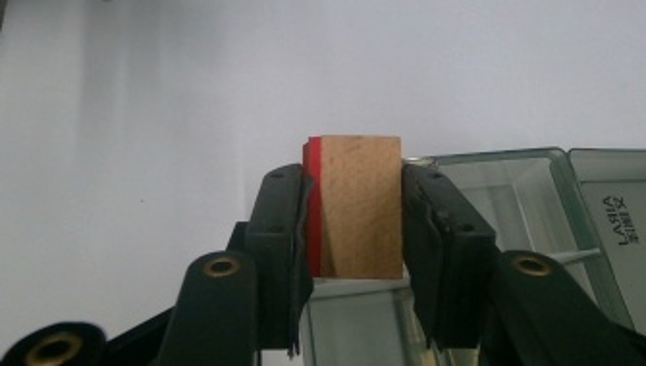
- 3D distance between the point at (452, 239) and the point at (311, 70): 19 cm.
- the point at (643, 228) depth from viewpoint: 22 cm.
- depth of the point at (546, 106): 26 cm.
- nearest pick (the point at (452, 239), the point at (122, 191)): The point at (452, 239).
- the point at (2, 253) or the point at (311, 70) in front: The point at (2, 253).
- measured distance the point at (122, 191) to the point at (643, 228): 27 cm.
